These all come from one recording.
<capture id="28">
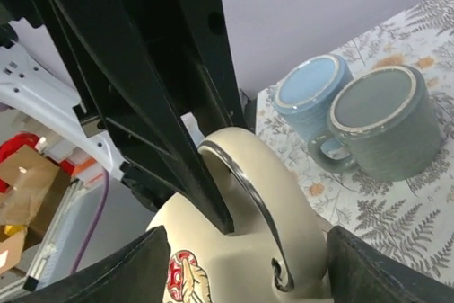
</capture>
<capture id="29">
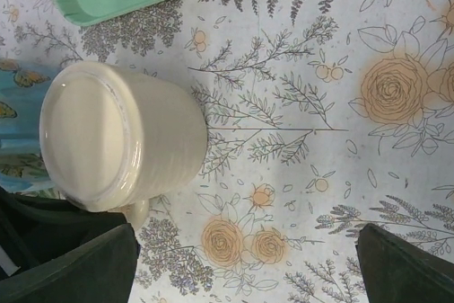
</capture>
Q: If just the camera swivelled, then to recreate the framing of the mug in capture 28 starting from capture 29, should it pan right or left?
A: left
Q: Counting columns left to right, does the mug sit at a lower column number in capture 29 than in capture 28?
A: yes
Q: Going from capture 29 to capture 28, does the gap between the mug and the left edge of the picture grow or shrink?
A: grow
